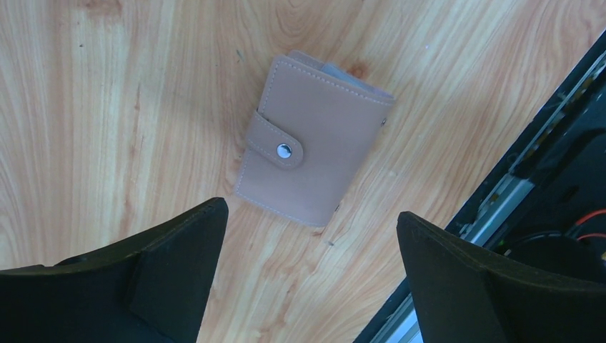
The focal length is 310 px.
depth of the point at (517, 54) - 7.0 in
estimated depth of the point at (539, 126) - 7.9 in
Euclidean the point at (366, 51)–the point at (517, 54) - 3.5 in
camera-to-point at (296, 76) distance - 7.1 in
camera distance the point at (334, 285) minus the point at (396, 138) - 2.8 in
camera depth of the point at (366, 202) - 9.4 in
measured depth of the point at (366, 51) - 7.4 in
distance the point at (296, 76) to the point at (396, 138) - 3.2 in
